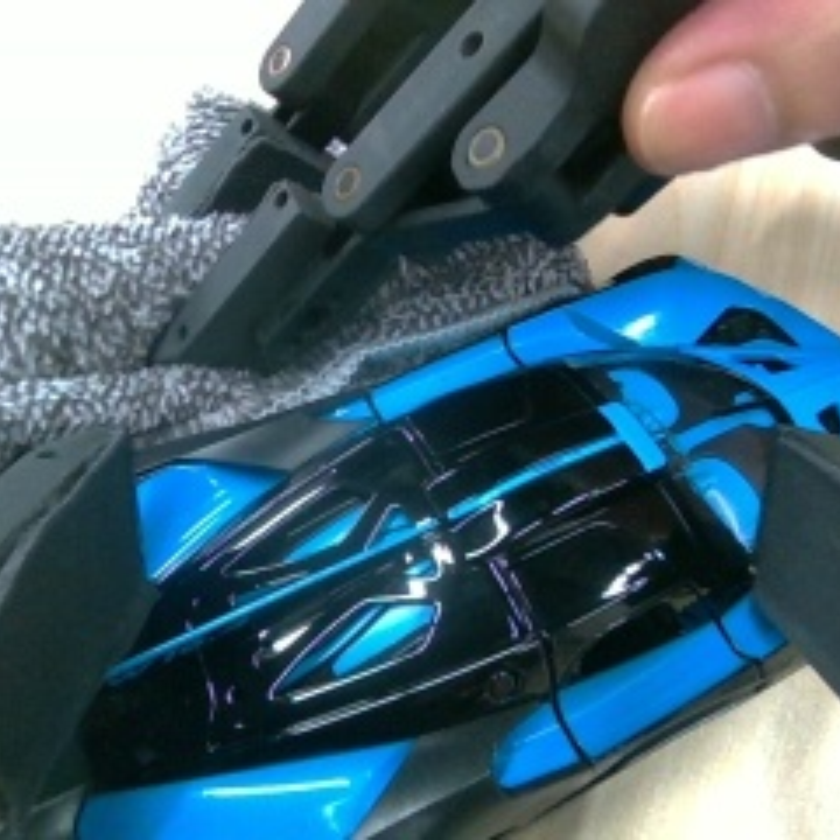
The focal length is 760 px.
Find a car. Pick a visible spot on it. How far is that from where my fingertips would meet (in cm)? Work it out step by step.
Where the fingertips would meet: pixel (440, 470), depth ≈ 11.4 cm
Car: pixel (453, 617), depth ≈ 9.2 cm
Ahead = object depth − fingertip depth = 9.2 − 11.4 = -2.2 cm
Right of the fingertips ≈ 0.0 cm
Down from the fingertips ≈ 1.6 cm
Distance = √(ahead² + right² + down²) = √((-2.2)² + 0.0² + 1.6²) = 2.7 cm
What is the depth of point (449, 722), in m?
0.089
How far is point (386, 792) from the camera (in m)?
0.085
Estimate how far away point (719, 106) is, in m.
0.080
